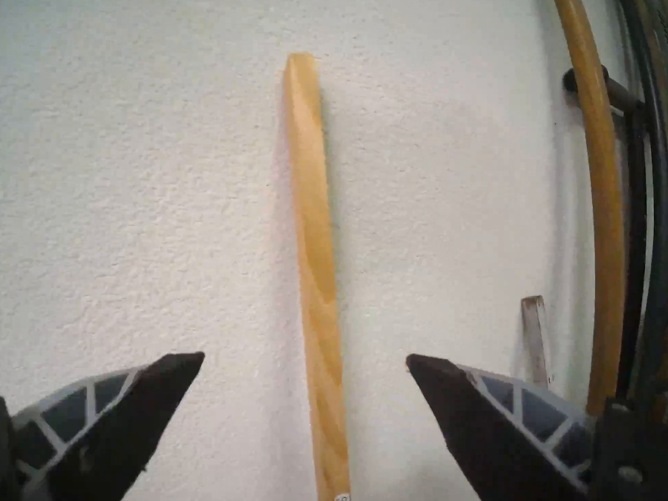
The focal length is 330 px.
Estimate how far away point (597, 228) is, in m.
0.33
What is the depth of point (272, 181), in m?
0.24
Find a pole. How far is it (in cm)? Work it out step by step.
Pixel: (312, 229)
Edges: (303, 334), (340, 331)
Size in pixels = sqrt((340 - 303)^2 + (334 - 331)^2) = 37 px
Actual size ≈ 2.5 cm
Depth = focal length * actual size / size in pixels = 330 * 2.5 / 37 = 22.3 cm
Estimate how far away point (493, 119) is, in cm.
31.9
